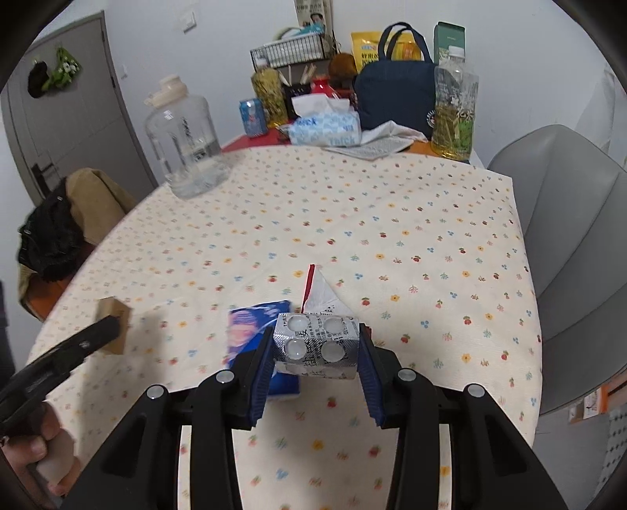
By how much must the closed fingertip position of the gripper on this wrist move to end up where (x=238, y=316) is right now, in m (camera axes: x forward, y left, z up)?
(0.050, 0.060, 0.000)

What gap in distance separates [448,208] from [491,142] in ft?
2.215

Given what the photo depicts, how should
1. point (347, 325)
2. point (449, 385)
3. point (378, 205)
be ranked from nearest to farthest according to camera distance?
point (347, 325) < point (449, 385) < point (378, 205)

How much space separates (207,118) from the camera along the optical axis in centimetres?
32.4

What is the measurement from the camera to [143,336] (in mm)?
197

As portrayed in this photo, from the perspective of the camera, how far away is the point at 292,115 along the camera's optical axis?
2.156 feet

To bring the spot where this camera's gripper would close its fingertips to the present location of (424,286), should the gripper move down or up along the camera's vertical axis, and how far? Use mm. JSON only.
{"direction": "up", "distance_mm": 21}

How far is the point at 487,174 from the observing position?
31.0 centimetres

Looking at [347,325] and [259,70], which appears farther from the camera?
[259,70]

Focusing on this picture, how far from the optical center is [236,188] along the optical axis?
363 millimetres

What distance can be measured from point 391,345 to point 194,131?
0.408 meters

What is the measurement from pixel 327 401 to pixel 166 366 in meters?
0.144

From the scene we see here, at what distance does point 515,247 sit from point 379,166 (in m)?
0.240

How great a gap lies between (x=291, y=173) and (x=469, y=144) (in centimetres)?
34.7

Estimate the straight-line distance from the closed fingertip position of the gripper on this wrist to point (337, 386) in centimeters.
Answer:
5.4

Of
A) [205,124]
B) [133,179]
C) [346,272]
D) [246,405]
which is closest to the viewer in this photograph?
[246,405]

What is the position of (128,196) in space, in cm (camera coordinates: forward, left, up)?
(51.0, 52.6, 20.4)

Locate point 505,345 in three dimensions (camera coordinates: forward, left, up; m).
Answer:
(0.145, -0.159, -0.063)

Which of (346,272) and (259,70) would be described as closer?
(346,272)

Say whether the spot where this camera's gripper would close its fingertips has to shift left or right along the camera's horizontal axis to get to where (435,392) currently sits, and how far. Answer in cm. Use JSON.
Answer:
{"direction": "right", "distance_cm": 3.9}

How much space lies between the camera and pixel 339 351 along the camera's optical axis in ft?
0.358

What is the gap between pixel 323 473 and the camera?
0.112 meters

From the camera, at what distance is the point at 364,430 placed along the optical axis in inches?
5.08

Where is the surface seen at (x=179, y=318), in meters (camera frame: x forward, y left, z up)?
(0.208, 0.133, -0.049)

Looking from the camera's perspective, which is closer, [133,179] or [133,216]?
[133,216]

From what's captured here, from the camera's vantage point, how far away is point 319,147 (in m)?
0.420

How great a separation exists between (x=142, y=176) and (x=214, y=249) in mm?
1709
